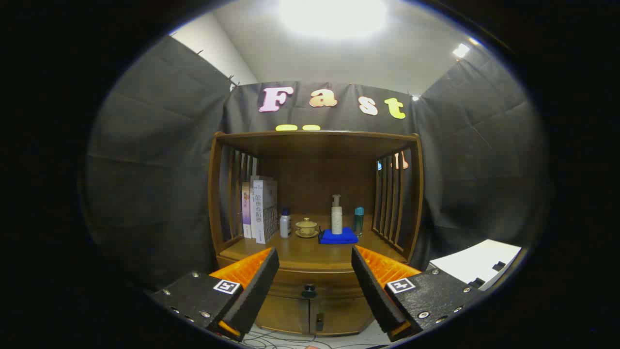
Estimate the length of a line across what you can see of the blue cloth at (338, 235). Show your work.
True size: about 12.7 cm
Opposite edges: (322, 235), (356, 235)
Size in pixels = 356 - 322 = 34 px
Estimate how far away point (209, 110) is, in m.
0.948
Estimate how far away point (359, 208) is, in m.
0.588
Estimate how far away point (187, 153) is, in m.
0.778
